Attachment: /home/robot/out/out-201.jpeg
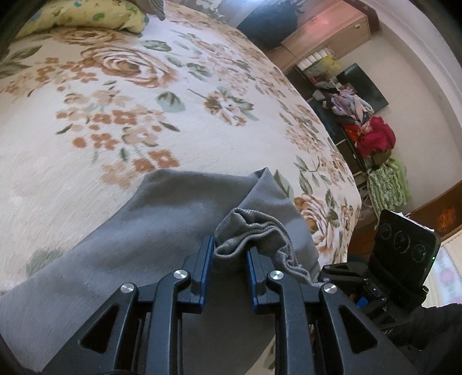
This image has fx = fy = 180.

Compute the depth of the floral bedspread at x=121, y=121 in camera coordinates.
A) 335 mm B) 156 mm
B)

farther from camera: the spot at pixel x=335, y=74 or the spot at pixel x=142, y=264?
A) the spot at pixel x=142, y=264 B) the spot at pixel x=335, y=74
B)

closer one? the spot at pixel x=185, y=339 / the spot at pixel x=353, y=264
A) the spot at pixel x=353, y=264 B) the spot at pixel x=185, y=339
B)

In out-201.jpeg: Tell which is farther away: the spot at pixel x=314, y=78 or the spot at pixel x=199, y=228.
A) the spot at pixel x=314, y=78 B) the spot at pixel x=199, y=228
A)

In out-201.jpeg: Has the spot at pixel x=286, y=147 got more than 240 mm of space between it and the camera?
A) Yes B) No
A)

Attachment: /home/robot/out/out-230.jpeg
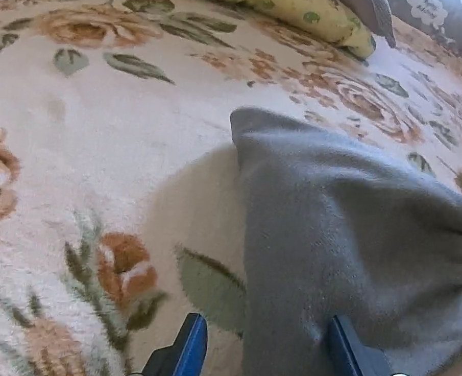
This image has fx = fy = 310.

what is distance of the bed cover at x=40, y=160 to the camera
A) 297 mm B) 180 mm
B)

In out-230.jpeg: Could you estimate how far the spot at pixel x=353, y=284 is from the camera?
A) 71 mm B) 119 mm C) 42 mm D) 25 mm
B)

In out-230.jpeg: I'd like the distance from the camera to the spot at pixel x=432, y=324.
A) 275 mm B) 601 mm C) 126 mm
C)

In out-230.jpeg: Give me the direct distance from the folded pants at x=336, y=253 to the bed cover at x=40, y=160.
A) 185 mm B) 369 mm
A)

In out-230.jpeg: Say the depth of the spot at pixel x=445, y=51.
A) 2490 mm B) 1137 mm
B)

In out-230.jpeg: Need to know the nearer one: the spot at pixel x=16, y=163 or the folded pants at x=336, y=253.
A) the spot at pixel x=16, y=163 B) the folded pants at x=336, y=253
B)

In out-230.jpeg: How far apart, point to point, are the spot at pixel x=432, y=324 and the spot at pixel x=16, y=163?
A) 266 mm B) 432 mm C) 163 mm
A)

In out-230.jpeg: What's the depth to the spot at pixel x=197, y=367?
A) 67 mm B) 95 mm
B)

